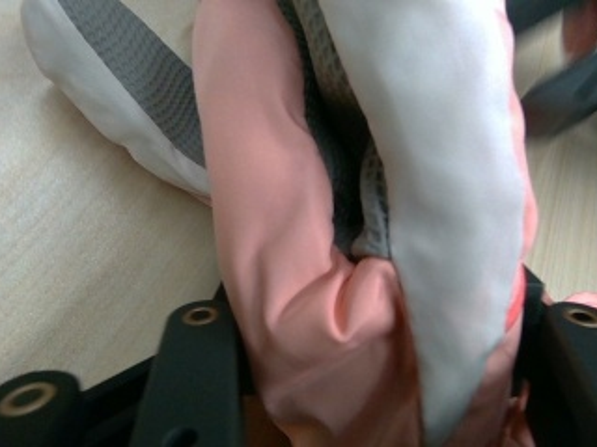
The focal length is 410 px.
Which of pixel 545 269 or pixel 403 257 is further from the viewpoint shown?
pixel 545 269

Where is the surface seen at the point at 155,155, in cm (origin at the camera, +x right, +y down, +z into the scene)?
(-3.5, -1.7, 10.2)

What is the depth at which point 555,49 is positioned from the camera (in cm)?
25.1

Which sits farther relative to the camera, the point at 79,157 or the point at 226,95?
the point at 79,157

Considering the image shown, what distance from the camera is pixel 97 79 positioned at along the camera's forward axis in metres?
0.092

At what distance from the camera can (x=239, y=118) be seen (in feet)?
0.218

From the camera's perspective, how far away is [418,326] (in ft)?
0.207

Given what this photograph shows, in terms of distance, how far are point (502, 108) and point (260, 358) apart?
5.5cm

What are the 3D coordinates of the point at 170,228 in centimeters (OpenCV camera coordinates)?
(-3.4, 0.1, 11.0)

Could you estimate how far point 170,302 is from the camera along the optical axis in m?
0.104

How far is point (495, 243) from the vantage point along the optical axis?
2.29 inches

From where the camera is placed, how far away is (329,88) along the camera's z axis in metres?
0.068

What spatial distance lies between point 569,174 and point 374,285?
207 millimetres

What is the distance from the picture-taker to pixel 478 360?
0.205 feet

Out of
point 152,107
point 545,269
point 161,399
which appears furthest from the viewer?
point 545,269

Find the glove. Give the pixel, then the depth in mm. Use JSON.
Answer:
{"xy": [308, 187], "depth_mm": 66}

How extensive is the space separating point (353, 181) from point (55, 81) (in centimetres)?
7.5

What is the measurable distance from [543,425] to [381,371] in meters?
0.032
